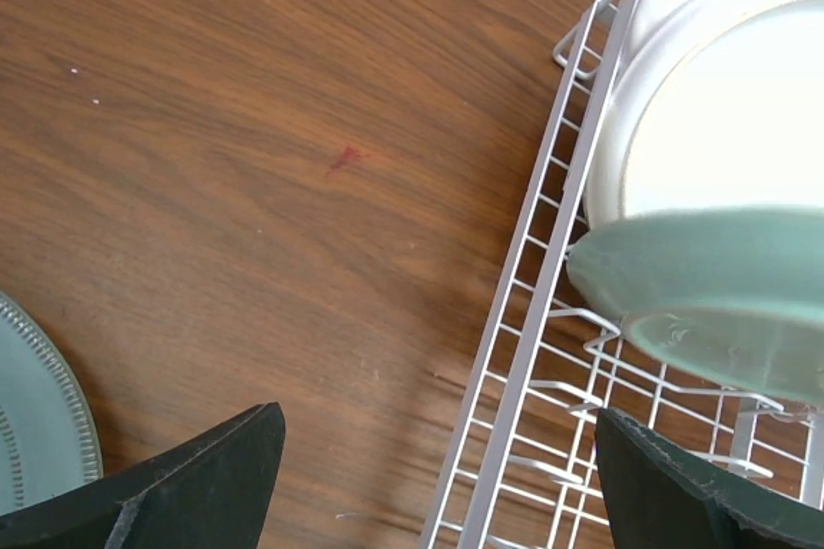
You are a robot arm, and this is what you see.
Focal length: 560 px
Input: To close up the space between the gripper and the green plate near (x=724, y=294), which way should the gripper move sideways?
Output: Right
Input: Suppose the gripper extends 3 centimetres forward. Do the fingertips end up beyond the point level with the green plate near (x=724, y=294)? Answer yes or no.
Output: No
